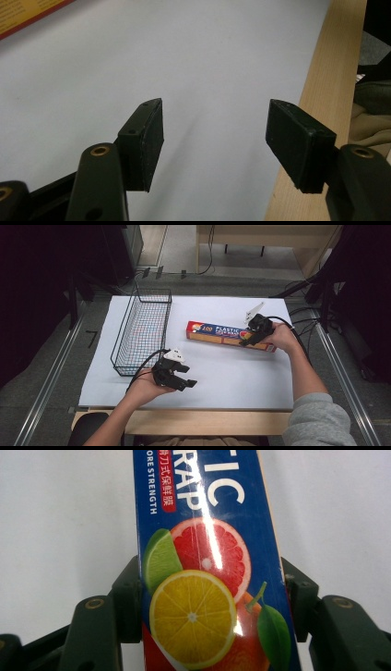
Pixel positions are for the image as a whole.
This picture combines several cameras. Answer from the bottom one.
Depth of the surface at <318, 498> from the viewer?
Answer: Approx. 141 mm.
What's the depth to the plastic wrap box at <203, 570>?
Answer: Approx. 62 mm.
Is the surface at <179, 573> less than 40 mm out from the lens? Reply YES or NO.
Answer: NO.
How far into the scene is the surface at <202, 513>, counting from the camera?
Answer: Approx. 66 mm.
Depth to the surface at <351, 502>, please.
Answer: Approx. 141 mm.
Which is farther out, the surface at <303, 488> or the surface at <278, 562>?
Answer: The surface at <303, 488>.
